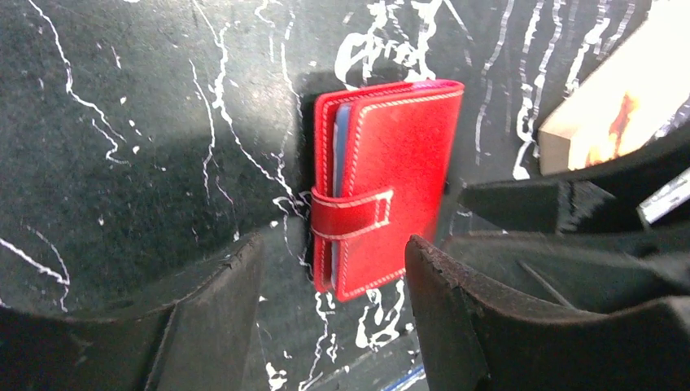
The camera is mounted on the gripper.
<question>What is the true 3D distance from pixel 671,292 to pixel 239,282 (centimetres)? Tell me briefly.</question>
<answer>The direct distance between pixel 671,292 and pixel 239,282 works out to 16.1 centimeters.</answer>
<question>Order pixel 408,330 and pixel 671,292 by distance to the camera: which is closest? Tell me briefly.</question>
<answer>Looking at pixel 408,330 and pixel 671,292, what sits nearer the lens is pixel 671,292.</answer>
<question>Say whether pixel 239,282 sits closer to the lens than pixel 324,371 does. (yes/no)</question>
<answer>yes</answer>
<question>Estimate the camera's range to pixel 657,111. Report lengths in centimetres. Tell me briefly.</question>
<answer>Seen from the camera, pixel 657,111 lies at a depth of 30.3 centimeters.</answer>
